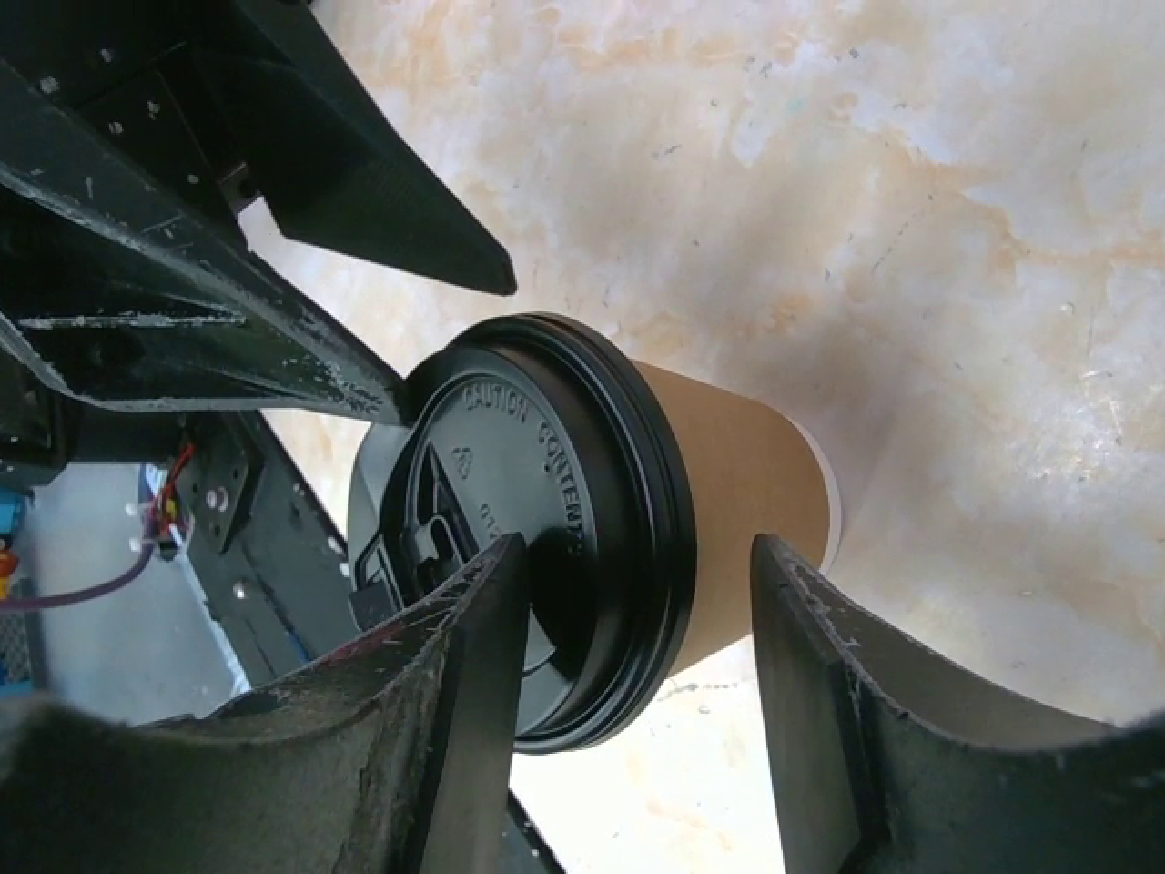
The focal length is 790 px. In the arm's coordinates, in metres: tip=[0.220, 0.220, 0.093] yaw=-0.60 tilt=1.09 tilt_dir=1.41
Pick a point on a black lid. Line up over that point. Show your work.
Black lid: pixel (543, 454)
Going straight down, the gripper lands at: (644, 550)
Gap right in the picture ≈ -0.007 m
Gap up in the picture ≈ 0.018 m
Picture right, in the arm's axes = (cos(yaw), sin(yaw)) = (cos(-0.60), sin(-0.60)) = (0.825, -0.565)
Picture up, in the arm's axes = (-sin(yaw), cos(yaw)) = (0.565, 0.825)
Move = gap right × picture right + gap up × picture up = -0.007 × (0.825, -0.565) + 0.018 × (0.565, 0.825) = (0.004, 0.019) m
Target = tip + move = (0.220, 0.220) + (0.004, 0.019) = (0.224, 0.239) m
Length of the move = √(0.004² + 0.019²) = 0.019 m
Lined up before moving (within 0.02 m)? 0.019 < 0.02, so yes
